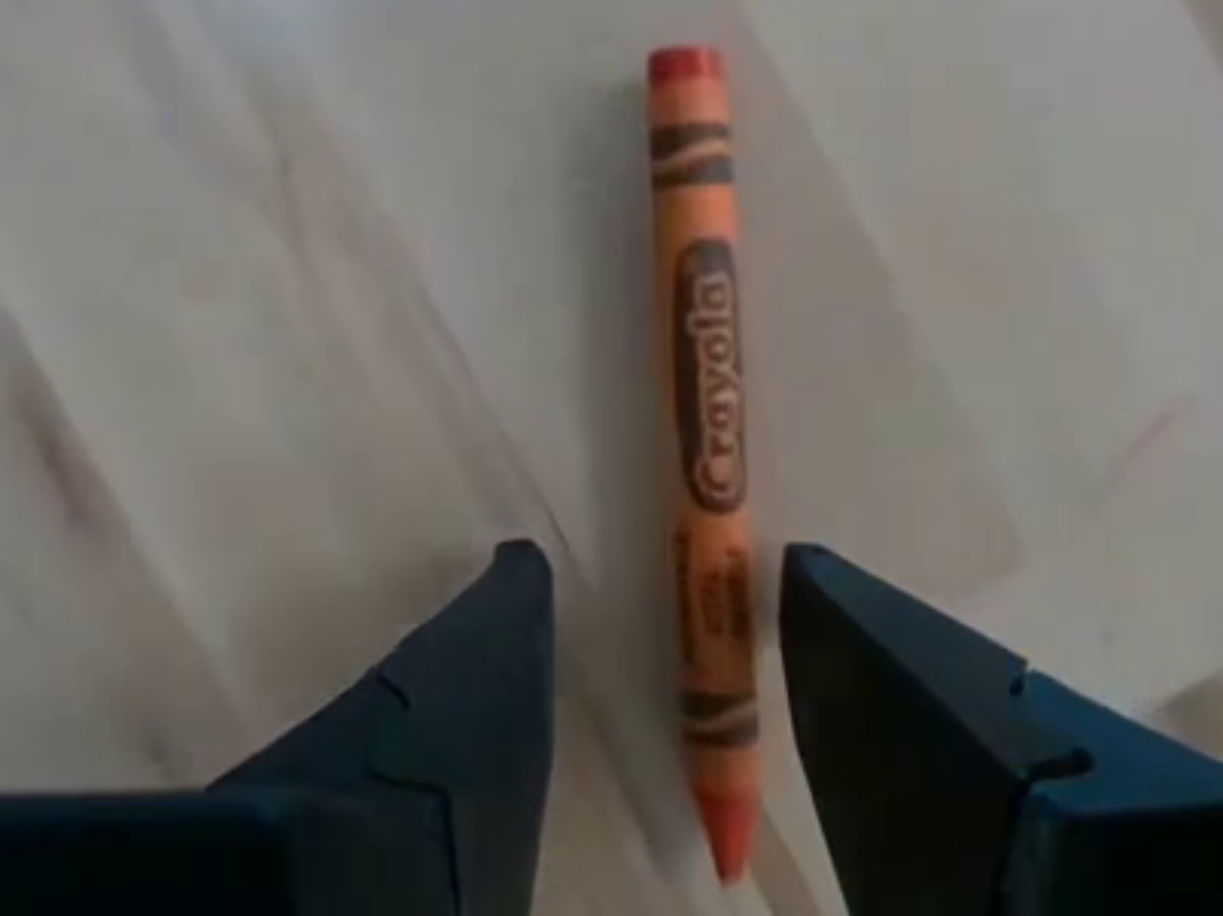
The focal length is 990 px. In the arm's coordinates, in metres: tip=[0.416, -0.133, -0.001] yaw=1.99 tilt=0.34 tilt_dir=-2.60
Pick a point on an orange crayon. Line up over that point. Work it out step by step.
Orange crayon: at (707, 448)
Where the gripper would land: (681, 586)
Offset right in the picture ≈ 0.003 m
Offset up in the picture ≈ 0.015 m
Picture right, in the arm's axes = (cos(yaw), sin(yaw)) = (cos(1.99), sin(1.99)) = (-0.407, 0.913)
Picture up, in the arm's axes = (-sin(yaw), cos(yaw)) = (-0.913, -0.407)
Move = offset right × picture right + offset up × picture up = 0.003 × (-0.407, 0.913) + 0.015 × (-0.913, -0.407) = (-0.015, -0.003) m
Goal = tip + move = (0.416, -0.133) + (-0.015, -0.003) = (0.401, -0.136) m
Distance to move = √((-0.015)² + (-0.003)²) = 0.015 m
Lined up before moving (within 0.02 m)? 0.015 < 0.02, so yes
